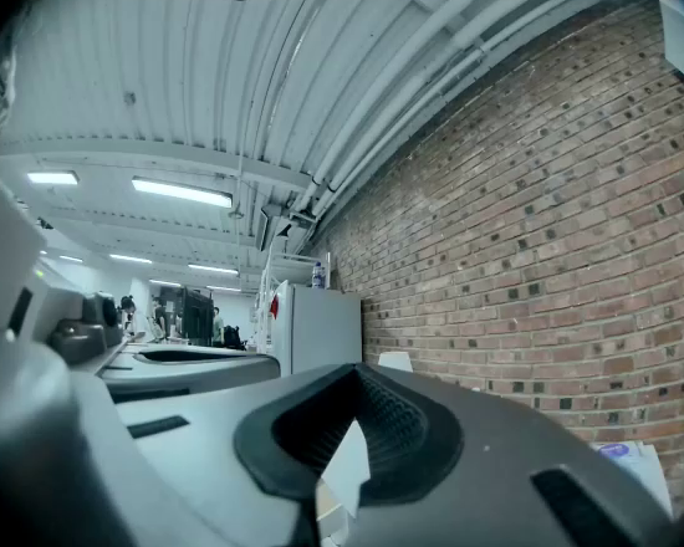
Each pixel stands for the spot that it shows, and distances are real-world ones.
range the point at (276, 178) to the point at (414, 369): 81.4 in
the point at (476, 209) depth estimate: 27.5 in
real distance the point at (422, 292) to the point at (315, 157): 66.8 in
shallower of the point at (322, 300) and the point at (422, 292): the point at (422, 292)
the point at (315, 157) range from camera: 69.5 in
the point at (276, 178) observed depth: 71.4 in
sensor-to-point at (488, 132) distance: 24.6 in
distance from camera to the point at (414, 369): 35.4 in
